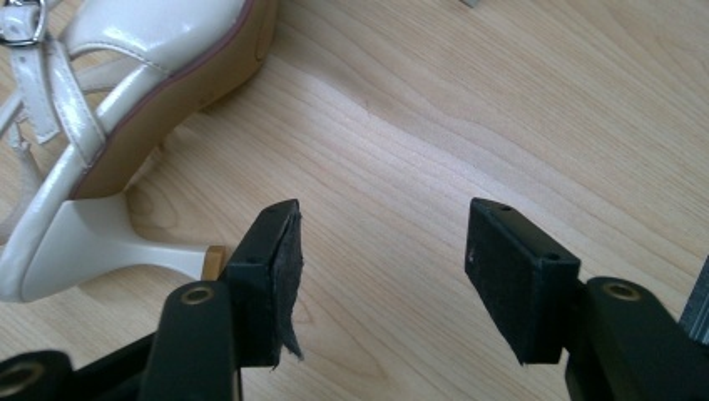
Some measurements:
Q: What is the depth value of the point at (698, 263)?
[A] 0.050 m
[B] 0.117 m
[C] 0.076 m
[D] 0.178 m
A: D
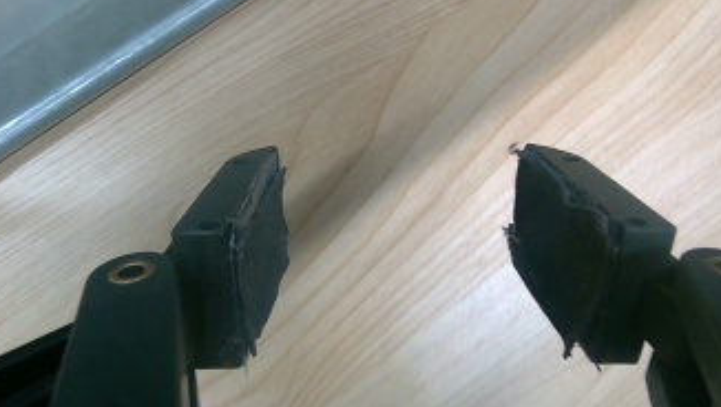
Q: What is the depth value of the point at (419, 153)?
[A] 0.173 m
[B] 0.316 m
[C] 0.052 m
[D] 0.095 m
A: A
